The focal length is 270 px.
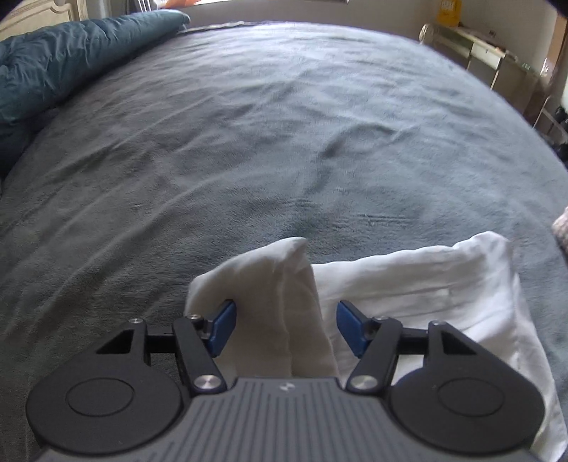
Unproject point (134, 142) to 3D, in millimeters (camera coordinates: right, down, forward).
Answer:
(-242, -161, 349)

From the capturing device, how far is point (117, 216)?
0.266m

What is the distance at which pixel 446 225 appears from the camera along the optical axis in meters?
0.263

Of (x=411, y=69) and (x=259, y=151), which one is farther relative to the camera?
(x=411, y=69)

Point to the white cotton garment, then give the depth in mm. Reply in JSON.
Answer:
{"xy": [426, 284], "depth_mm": 199}

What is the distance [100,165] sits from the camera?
12.82 inches

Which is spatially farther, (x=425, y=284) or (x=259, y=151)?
(x=259, y=151)

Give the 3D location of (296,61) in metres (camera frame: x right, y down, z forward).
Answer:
(0.025, -0.446, 0.540)

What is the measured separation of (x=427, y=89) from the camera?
0.508 meters

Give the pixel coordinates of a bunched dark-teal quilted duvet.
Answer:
(71,53)

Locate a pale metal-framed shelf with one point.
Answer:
(479, 46)

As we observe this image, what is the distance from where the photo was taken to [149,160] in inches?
12.90

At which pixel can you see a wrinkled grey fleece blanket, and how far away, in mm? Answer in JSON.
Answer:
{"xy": [249, 142], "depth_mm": 339}

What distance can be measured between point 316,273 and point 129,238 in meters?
0.196

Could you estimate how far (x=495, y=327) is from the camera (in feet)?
0.574

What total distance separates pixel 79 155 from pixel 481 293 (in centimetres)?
60.4

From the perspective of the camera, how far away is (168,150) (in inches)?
13.32

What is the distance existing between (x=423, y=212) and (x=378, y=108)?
0.250m

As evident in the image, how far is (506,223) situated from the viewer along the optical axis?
26.8cm

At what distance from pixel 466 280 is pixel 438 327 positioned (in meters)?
0.165

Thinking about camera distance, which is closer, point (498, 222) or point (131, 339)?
point (131, 339)
